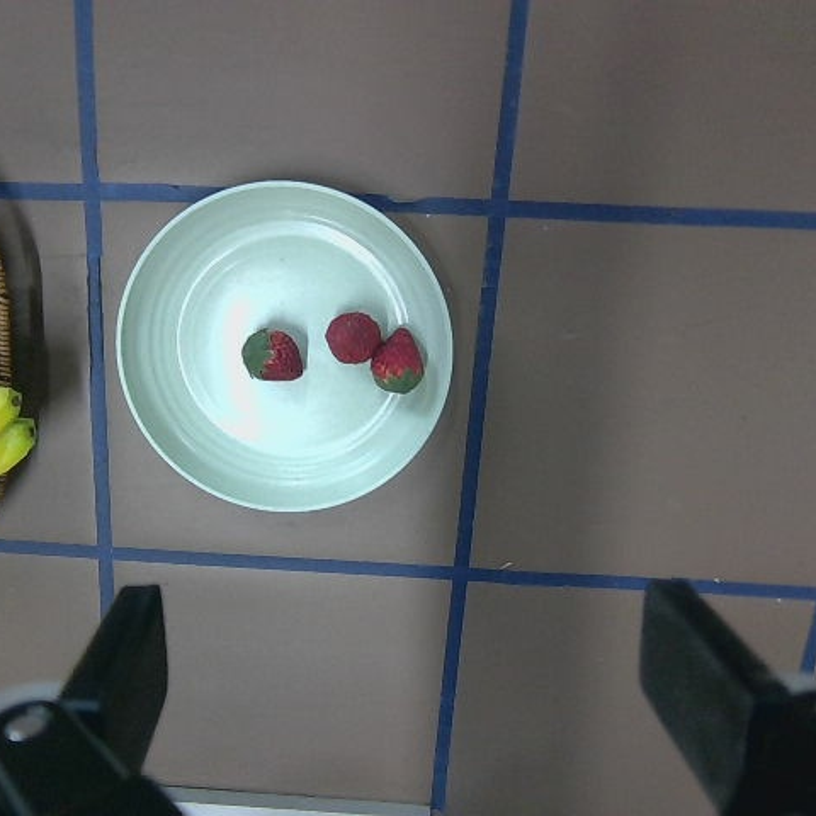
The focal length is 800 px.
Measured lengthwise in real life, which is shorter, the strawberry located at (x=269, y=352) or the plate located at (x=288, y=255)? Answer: strawberry
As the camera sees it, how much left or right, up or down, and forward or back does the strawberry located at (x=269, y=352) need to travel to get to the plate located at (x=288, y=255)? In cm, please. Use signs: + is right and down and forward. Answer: [+1.0, -5.7, +1.2]
